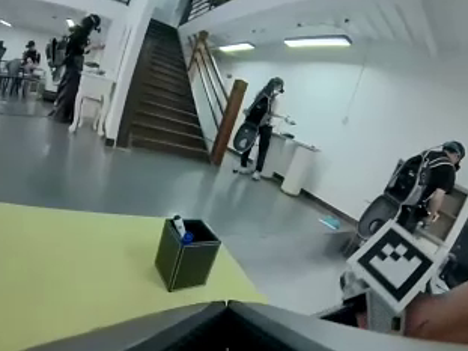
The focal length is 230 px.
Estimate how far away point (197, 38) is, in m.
4.154
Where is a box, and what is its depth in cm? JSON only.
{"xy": [185, 250], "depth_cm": 38.6}
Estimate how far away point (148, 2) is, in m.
2.028
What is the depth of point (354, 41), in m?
2.776
